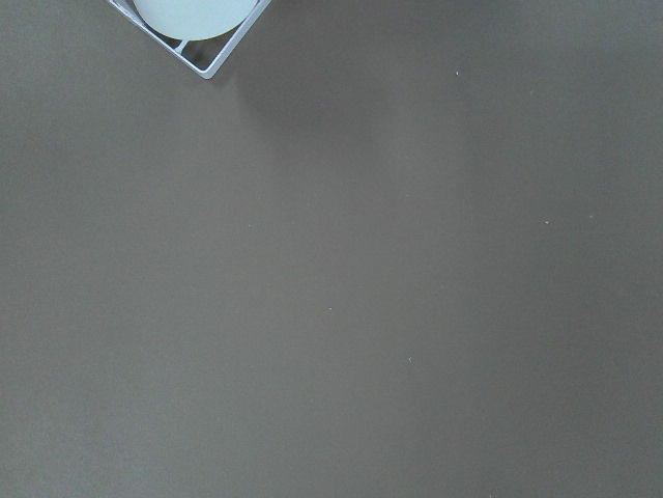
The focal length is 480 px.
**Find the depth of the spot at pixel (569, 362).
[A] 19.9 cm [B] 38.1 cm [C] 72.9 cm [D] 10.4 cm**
[B]

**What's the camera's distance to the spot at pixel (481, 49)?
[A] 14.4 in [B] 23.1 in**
[A]

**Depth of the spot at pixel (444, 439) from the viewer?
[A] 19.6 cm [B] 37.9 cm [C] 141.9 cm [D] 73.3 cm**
[B]

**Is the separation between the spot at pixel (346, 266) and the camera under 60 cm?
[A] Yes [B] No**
[A]

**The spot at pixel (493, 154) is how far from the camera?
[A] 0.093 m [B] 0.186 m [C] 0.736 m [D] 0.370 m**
[D]

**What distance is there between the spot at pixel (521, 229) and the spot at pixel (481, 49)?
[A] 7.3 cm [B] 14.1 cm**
[B]

